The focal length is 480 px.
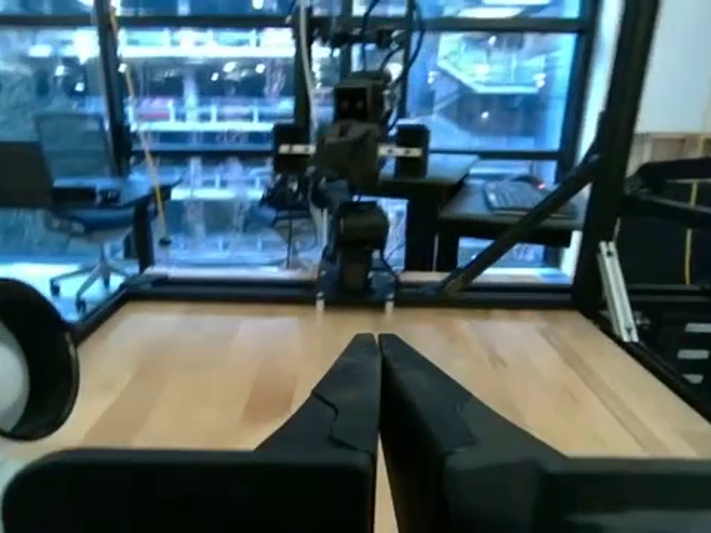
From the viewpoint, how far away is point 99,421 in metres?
0.42

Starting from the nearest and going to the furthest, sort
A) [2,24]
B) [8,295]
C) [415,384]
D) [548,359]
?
[415,384], [8,295], [548,359], [2,24]

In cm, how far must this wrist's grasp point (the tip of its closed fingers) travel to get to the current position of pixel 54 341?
29.3

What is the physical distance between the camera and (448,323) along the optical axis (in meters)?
0.66

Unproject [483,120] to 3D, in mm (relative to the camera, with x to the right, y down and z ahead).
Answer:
(625, -718, 2405)

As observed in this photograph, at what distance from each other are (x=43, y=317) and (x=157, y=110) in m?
2.31

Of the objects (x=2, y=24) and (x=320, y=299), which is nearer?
(x=320, y=299)

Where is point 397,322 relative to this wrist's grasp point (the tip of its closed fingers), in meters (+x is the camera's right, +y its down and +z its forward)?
(0.052, 0.054, 0.540)

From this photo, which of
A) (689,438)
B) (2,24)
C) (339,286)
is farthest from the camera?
(2,24)

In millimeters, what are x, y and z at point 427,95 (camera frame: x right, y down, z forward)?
(343, -827, 2350)

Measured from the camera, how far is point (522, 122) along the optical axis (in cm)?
242.4

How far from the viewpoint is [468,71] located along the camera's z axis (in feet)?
7.62

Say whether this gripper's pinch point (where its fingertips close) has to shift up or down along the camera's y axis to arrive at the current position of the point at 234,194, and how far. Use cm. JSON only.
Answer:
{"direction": "up", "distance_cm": 39.7}

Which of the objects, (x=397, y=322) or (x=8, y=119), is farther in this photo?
(x=8, y=119)

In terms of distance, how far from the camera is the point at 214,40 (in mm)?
2262

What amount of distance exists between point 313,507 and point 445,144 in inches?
98.53

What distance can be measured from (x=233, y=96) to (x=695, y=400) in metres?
2.30

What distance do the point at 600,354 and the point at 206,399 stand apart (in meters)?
0.47

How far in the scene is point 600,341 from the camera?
0.63 metres

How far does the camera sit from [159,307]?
25.83 inches

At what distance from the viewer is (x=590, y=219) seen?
2.163 feet

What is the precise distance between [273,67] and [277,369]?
83.98 inches

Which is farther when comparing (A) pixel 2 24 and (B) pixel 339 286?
(A) pixel 2 24

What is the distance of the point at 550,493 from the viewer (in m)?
0.04

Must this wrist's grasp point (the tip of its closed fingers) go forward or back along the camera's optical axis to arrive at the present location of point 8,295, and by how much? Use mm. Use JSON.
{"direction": "forward", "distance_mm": 181}

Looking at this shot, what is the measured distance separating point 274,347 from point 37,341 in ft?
0.95

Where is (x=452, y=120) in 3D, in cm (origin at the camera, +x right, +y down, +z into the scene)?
(47.1, -71.6, 239.1)
